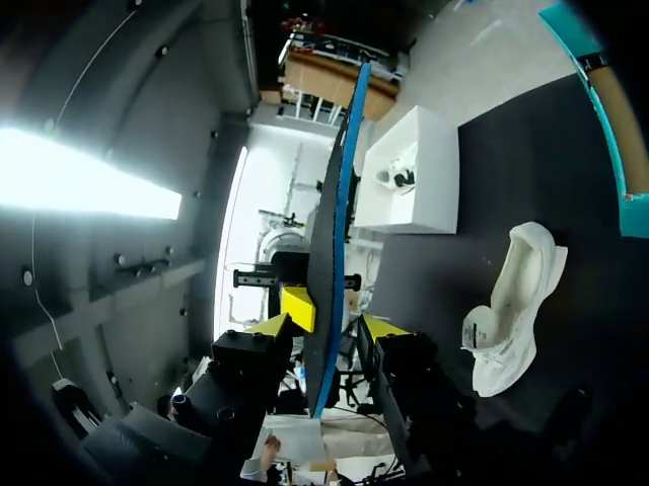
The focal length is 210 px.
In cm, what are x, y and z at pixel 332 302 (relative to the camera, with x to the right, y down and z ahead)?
(0.3, 3.1, 10.2)

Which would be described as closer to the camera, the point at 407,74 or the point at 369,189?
the point at 369,189

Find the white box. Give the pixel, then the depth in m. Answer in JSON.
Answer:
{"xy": [406, 172], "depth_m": 0.598}

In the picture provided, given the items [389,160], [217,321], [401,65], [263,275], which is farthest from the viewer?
[217,321]

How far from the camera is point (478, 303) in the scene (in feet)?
1.104

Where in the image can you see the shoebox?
(634, 215)

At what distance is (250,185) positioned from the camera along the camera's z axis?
449.6cm

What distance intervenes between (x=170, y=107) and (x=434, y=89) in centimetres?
359.6

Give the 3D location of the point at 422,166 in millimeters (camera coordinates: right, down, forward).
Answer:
(212, -156, 416)

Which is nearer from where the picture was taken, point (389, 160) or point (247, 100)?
point (389, 160)

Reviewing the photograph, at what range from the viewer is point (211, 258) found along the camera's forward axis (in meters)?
4.441

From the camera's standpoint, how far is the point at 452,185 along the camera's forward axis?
43.9 centimetres

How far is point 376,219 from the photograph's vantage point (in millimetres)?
770

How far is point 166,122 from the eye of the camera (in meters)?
2.264

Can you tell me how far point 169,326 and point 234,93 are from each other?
5.206 m

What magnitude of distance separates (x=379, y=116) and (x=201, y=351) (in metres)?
6.743

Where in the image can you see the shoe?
[512, 305]

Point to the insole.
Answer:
[340,182]

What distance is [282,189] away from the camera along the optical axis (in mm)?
4577

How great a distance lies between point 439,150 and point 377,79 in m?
3.024

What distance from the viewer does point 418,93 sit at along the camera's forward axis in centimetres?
198.5
